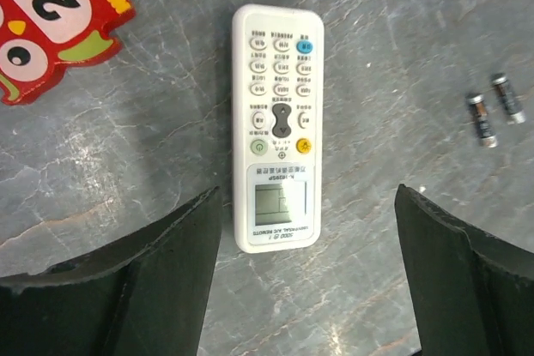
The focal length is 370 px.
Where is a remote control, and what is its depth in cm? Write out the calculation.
Position in the image: (277, 32)
Edges: (277, 7), (277, 250)
Size in the image = 250 - 7 = 243 px
Real size: about 13.0 cm
Distance from the camera = focal length * real size / size in the image = 370 * 13.0 / 243 = 19.8 cm
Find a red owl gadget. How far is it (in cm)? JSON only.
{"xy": [32, 17], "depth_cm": 15.6}
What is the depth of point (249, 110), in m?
0.190
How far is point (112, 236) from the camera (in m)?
0.194
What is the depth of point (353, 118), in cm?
23.8
